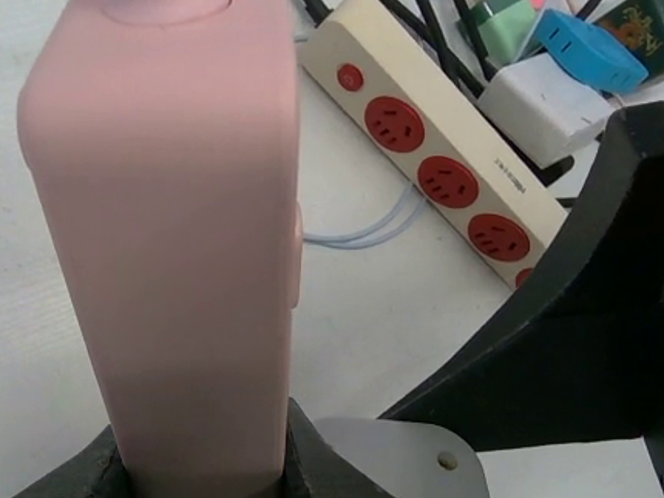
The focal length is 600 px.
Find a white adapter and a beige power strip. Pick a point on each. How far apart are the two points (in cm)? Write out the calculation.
White adapter: at (545, 111), depth ~ 32.6 cm
Beige power strip: at (360, 54), depth ~ 31.0 cm
Gap in the image plane ~ 10.7 cm
Depth gap = 32.6 - 31.0 = 1.6 cm
Distance = sqrt(gap in the image plane**2 + depth gap**2) = sqrt(10.7**2 + 1.6**2) = 10.8 cm
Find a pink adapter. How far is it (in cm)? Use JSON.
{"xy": [158, 99], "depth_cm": 6.1}
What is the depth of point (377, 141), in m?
0.348
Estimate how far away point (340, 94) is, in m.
0.340
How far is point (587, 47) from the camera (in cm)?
33.8
